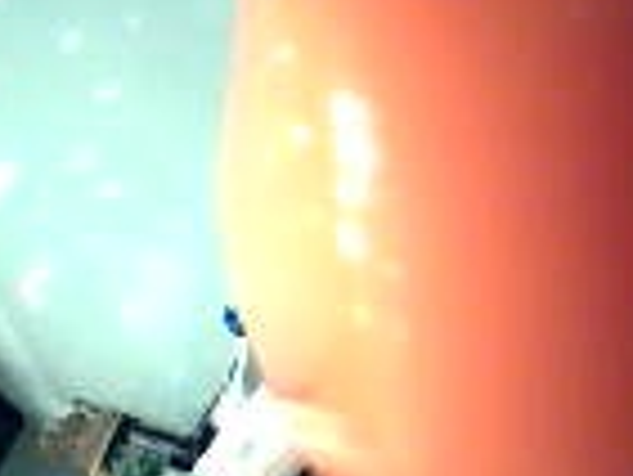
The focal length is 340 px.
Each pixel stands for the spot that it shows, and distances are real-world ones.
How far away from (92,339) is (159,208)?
0.887 m

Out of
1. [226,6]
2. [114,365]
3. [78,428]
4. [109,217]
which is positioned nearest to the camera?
[226,6]

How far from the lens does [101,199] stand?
0.753 m

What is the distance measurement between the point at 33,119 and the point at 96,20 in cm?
33.3

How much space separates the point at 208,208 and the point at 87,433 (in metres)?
2.185

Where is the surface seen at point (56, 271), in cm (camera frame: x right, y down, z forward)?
(-89.7, 11.2, 95.3)

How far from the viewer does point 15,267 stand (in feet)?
3.212

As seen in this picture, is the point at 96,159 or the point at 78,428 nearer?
the point at 96,159

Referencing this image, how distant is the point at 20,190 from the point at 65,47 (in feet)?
1.691

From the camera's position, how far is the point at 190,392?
132.8cm

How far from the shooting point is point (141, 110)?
0.605 m

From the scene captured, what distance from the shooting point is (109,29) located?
49.8 centimetres

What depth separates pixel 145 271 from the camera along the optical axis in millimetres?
897

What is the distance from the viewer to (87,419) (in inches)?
73.00

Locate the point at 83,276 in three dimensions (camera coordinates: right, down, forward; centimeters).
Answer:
(-76.5, 12.4, 94.8)

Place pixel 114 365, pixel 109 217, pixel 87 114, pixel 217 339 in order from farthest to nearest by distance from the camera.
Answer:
pixel 114 365 → pixel 217 339 → pixel 109 217 → pixel 87 114

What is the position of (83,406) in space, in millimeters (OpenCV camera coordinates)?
(-1636, 1273, 1915)

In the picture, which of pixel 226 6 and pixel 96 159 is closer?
pixel 226 6

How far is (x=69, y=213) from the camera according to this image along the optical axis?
0.787 meters

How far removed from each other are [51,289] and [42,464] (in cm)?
559.8

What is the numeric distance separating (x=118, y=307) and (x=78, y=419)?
167.8 cm

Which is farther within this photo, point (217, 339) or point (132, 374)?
point (132, 374)

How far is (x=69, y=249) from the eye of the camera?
0.877 metres
